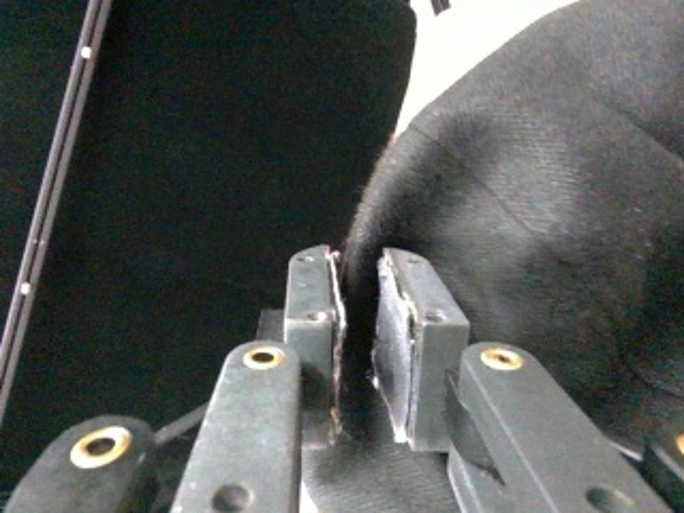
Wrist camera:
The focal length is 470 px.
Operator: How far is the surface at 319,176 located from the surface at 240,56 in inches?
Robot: 13.1 inches
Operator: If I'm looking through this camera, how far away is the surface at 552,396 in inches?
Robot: 2.6 inches
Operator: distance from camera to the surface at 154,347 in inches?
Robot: 42.8 inches
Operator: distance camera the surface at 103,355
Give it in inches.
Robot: 40.8 inches
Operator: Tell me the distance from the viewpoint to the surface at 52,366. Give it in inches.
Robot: 38.9 inches
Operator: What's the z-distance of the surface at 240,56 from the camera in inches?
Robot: 40.4 inches
